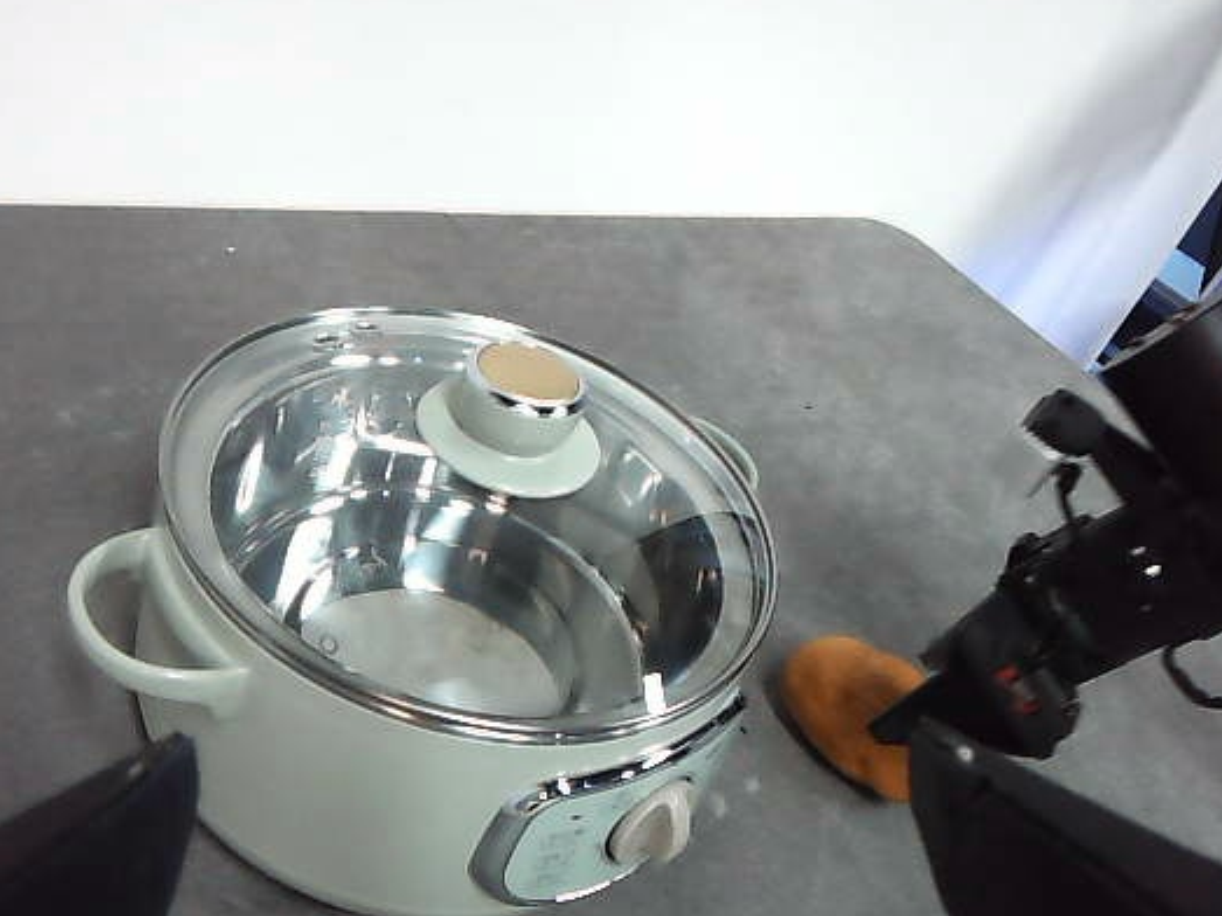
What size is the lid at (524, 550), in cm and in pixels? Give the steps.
Physical span ≈ 23.4 cm
Edges: (174, 404), (755, 646)
Apparent span = √((755 − 174)² + (646 − 404)²) = 629 px
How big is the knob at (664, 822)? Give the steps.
Physical span ≈ 2.6 cm
Edges: (618, 822), (690, 822)
Apparent span = 690 − 618 = 72 px
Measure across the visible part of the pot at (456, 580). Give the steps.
Physical span ≈ 22.9 cm
Edges: (160, 458), (710, 777)
Apparent span = √((710 − 160)² + (777 − 458)²) = 636 px
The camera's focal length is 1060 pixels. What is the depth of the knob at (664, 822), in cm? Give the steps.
Distance = focal length × physical span ÷ apparent span = 1060 × 2.6 ÷ 72 = 38.3 cm
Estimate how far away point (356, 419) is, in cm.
47.6
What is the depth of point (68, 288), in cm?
66.5
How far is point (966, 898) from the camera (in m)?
0.119
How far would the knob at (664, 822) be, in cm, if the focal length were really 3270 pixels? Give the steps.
Distance = focal length × physical span ÷ apparent span = 3270 × 2.6 ÷ 72 = 118.1 cm
